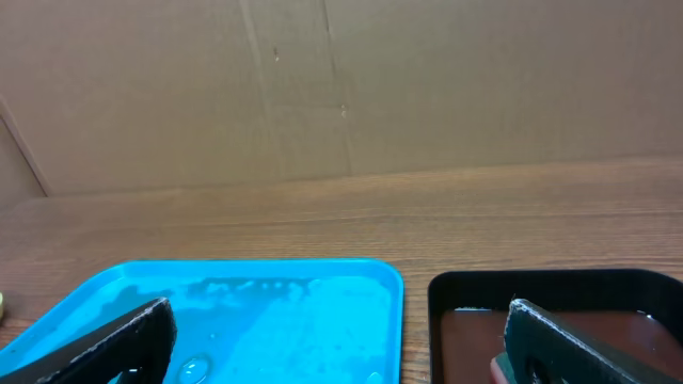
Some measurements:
Q1. Is the tray at [288, 320] to the gripper's left or to its right? Reply in plain English.
A1. It's left for the tray at [288, 320].

Q2. How much distance separates the camera from the tray at [288, 320] in cm? Reply in plain English.
A2. It's about 34.7 cm away.

